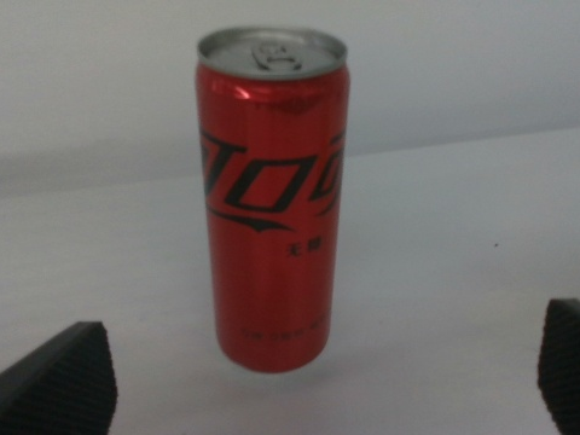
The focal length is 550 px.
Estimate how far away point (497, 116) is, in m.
0.532
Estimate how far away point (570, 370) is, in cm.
10.5
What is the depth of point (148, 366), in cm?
27.8
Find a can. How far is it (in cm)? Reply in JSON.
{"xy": [272, 198], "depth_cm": 20.0}
